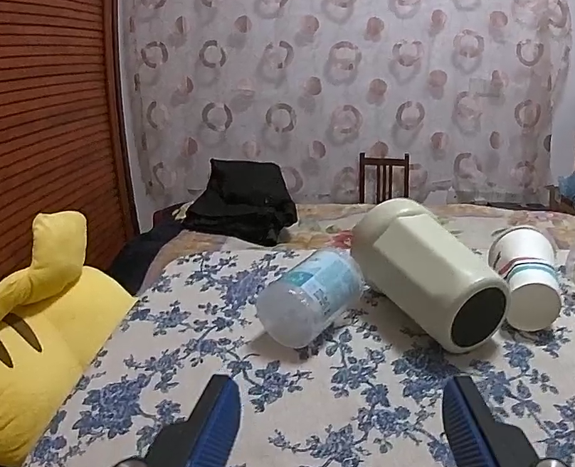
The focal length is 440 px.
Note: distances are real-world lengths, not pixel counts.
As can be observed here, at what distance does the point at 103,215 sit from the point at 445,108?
1.665 meters

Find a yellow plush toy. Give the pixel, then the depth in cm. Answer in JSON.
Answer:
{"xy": [23, 362], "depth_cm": 50.2}

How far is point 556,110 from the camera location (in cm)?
193.7

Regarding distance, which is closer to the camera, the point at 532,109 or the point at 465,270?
the point at 465,270

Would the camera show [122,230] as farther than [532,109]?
No

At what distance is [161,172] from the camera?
2344 millimetres

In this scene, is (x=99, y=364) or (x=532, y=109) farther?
(x=532, y=109)

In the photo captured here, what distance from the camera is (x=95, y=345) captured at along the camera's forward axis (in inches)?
24.01

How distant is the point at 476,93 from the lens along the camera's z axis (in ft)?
6.498

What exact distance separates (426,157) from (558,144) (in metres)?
0.756

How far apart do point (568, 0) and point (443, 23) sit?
0.749m

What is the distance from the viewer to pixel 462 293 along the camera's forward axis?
0.286 metres

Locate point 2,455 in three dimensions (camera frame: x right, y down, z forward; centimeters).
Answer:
(-38.7, 27.3, 42.8)

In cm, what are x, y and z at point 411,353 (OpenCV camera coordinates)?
(9.6, 9.3, 32.0)

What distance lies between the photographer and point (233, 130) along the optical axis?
222.7 centimetres

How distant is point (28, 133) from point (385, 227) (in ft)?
2.786

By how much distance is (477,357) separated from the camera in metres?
0.305

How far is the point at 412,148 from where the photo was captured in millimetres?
2130
